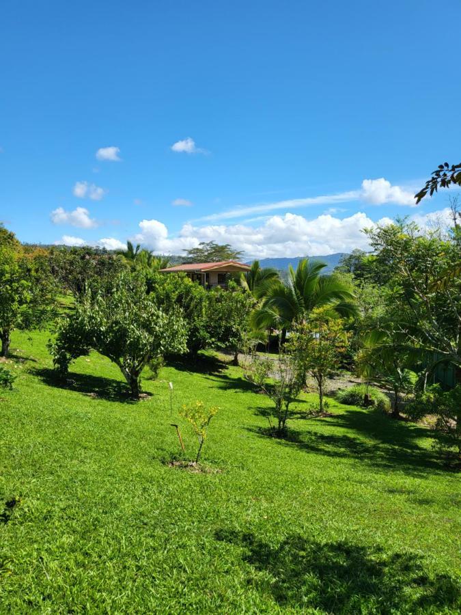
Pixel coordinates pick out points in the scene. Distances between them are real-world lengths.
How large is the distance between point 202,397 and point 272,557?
11.1 meters

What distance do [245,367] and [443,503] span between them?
10783 millimetres

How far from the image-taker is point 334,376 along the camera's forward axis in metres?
23.8

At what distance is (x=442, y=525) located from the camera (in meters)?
6.00

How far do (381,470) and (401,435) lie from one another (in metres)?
5.35

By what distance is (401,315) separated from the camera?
1211cm

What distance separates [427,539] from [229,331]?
18.4 meters

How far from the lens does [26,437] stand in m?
6.96

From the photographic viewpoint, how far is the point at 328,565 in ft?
14.0

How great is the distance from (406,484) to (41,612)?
7.32 metres

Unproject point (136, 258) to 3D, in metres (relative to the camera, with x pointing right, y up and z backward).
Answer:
(-11.33, 5.91, -46.62)

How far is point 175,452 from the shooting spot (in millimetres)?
7844

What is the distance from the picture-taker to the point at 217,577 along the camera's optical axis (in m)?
3.85

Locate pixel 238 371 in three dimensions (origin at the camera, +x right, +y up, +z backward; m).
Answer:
(0.51, -3.95, -23.84)

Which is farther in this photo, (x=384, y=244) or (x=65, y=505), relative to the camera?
(x=384, y=244)

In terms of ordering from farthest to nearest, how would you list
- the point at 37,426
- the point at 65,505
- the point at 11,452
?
the point at 37,426
the point at 11,452
the point at 65,505

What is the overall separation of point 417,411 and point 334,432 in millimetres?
2754

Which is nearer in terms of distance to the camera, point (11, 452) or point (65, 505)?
point (65, 505)

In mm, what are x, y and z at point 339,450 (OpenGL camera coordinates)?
(3060, -4032, -10852)

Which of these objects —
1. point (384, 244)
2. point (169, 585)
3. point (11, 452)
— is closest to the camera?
point (169, 585)

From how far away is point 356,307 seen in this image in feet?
63.7

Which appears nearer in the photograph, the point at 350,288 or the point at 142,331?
the point at 142,331

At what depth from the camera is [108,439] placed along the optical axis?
25.8 ft
